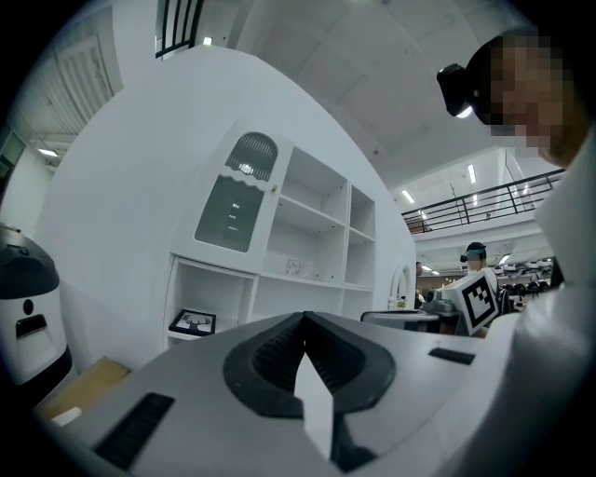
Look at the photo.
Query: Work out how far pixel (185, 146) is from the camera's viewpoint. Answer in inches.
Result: About 21.8 in
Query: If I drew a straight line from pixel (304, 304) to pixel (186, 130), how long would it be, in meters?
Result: About 1.245 m
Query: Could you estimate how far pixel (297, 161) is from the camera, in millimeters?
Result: About 727 mm
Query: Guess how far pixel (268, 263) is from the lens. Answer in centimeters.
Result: About 72.9 cm
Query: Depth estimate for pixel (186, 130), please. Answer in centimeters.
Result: About 55.4 cm
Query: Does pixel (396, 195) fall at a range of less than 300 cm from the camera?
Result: No
